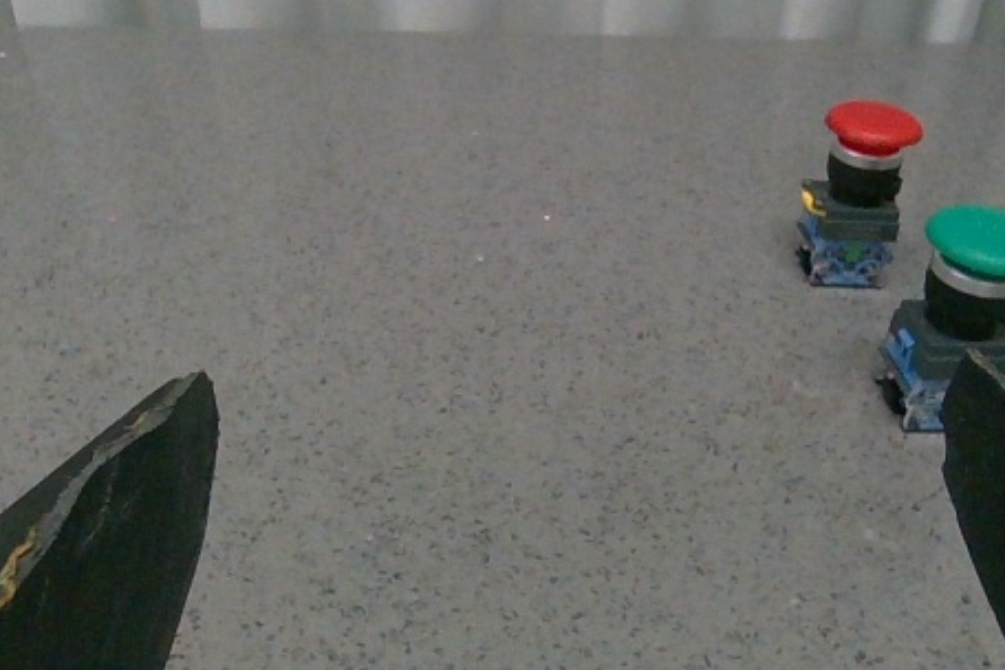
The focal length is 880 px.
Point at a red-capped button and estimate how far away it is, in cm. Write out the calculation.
Pixel: (873, 128)
Opposite edges: (831, 130), (922, 130)
Size in the image = 922 - 831 = 91 px
Actual size ~ 3.6 cm
Distance from the camera = focal length * actual size / size in the image = 880 * 3.6 / 91 = 34.8 cm
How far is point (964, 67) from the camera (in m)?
0.645
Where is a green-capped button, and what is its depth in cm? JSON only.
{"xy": [986, 241], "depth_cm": 28.6}
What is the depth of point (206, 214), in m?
0.439
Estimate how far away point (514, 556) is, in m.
0.265
